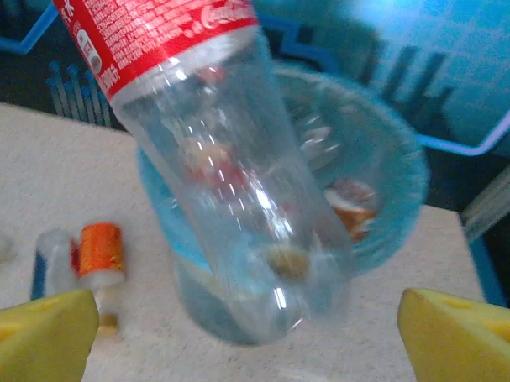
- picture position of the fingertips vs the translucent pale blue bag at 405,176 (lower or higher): lower
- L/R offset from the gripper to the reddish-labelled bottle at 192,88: left: 1.8 cm
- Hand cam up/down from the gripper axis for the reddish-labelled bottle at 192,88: up
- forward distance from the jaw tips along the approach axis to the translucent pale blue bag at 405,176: 20.6 cm
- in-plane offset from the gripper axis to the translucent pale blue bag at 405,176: right: 14.8 cm, down: 5.5 cm
